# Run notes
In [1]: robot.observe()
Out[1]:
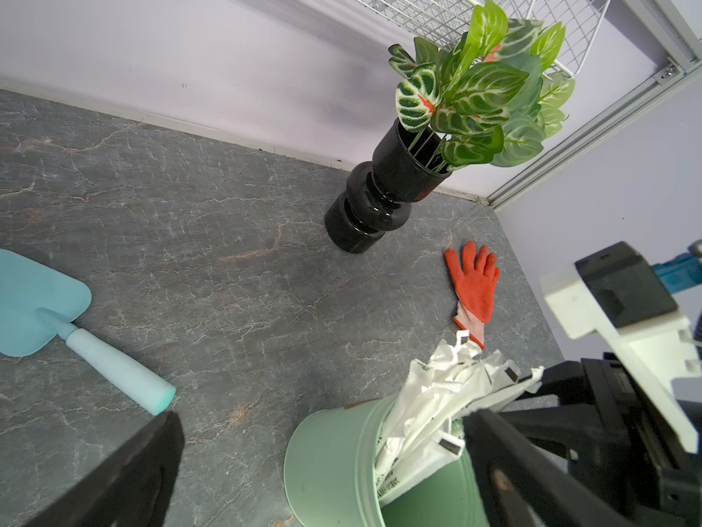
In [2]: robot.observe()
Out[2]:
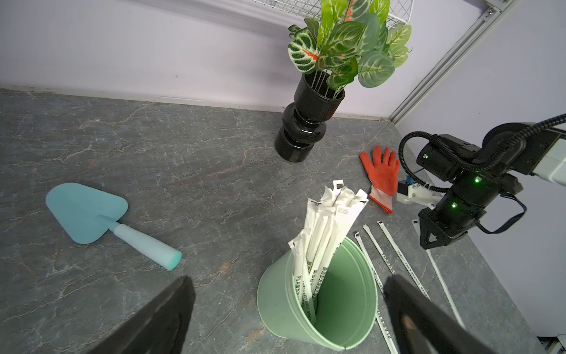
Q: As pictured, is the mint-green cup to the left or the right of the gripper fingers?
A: Right
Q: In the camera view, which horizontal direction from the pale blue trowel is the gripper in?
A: Right
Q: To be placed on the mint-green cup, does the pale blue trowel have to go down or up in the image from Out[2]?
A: Down
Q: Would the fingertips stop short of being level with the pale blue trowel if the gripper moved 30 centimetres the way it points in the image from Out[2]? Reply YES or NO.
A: NO
